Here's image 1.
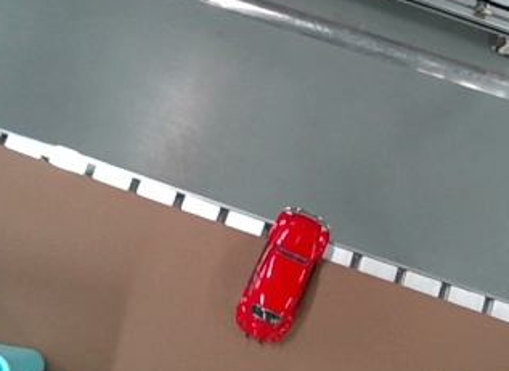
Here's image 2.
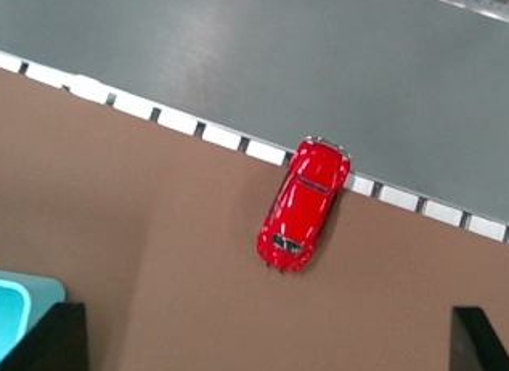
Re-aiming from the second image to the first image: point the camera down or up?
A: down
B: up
B

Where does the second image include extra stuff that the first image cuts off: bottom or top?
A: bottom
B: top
A

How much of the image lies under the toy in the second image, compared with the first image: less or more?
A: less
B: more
B

